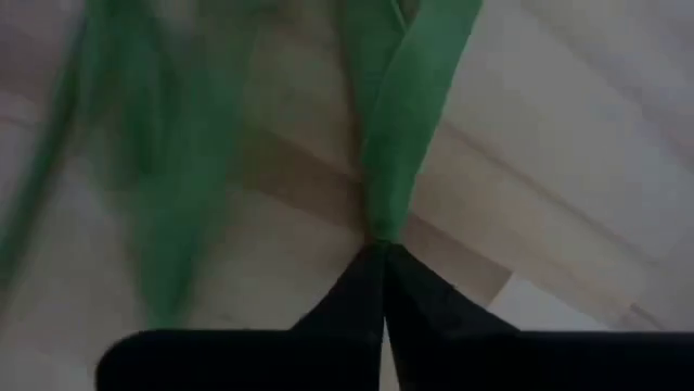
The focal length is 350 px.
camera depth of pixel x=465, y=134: 0.105 metres
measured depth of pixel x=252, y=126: 0.097 metres
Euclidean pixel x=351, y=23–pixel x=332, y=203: 0.051 metres
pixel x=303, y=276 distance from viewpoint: 0.109 metres
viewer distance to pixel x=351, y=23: 0.095 metres
